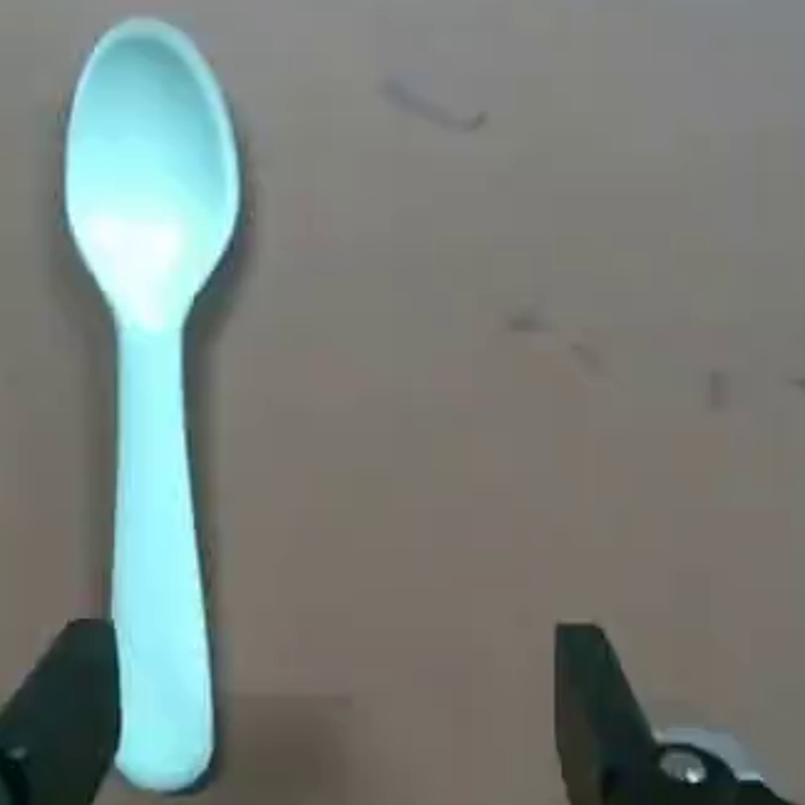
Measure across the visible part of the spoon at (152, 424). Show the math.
Physical span ≈ 15.6 cm
Opposite edges: (152, 21), (152, 788)
Span in the image = 788 - 21 = 767 px
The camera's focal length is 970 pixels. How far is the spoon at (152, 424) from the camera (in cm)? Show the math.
Distance from the camera = focal length * physical span / span in the image = 970 * 15.6 / 767 = 19.7 cm
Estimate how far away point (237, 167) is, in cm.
18.4
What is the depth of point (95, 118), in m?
0.183
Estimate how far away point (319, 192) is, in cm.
18.9
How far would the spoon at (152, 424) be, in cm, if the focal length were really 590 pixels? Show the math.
Distance from the camera = focal length * physical span / span in the image = 590 * 15.6 / 767 = 12.0 cm
